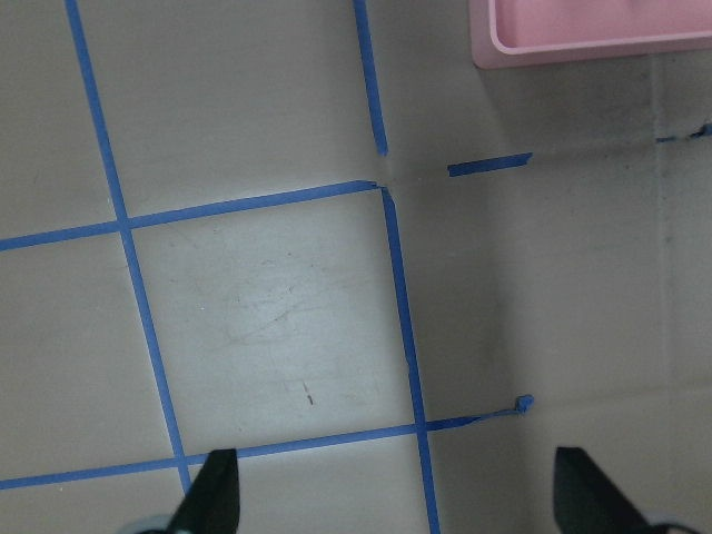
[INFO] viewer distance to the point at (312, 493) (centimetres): 51.8
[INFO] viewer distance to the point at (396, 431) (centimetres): 50.5
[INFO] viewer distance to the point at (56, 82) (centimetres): 44.7
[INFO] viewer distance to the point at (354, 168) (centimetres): 45.8
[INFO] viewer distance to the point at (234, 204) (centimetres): 46.5
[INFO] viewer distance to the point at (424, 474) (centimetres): 51.3
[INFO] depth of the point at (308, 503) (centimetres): 52.0
